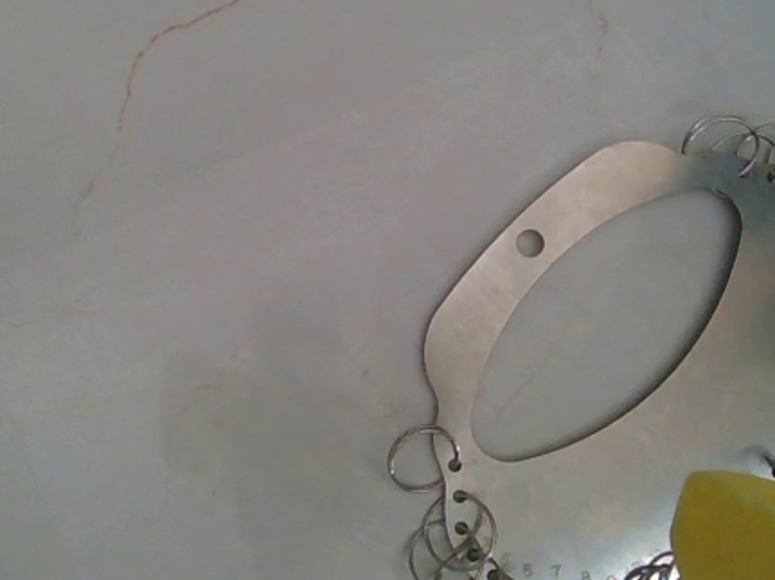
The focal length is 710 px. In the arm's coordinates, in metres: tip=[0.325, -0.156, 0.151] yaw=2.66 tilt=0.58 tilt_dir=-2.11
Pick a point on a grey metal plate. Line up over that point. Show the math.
Grey metal plate: pixel (583, 512)
Going straight down, the gripper lands at: (306, 412)
Offset right in the picture ≈ 0.087 m
Offset up in the picture ≈ -0.033 m
Picture right, in the arm's axes = (cos(yaw), sin(yaw)) = (cos(2.66), sin(2.66)) = (-0.886, 0.463)
Picture up, in the arm's axes = (-sin(yaw), cos(yaw)) = (-0.463, -0.886)
Move = offset right * picture right + offset up * picture up = 0.087 * (-0.886, 0.463) + (-0.033) * (-0.463, -0.886) = (-0.062, 0.070) m
New position = tip + move = (0.325, -0.156) + (-0.062, 0.070) = (0.263, -0.086) m
Distance to move = sqrt((-0.062)^2 + 0.070^2) = 0.094 m
Already lined up (within 0.02 m)? 0.094 >= 0.02, so no
